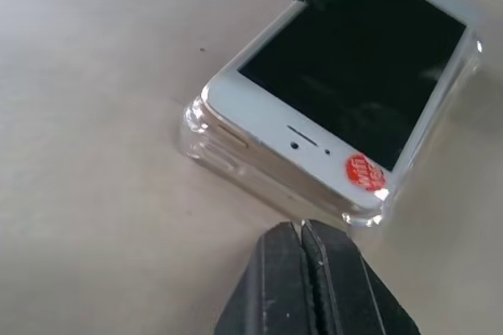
Along the image's vertical axis, the phone is displaced from the red sticker in this direction: up.
Horizontal centring requires the red sticker to move toward the left.
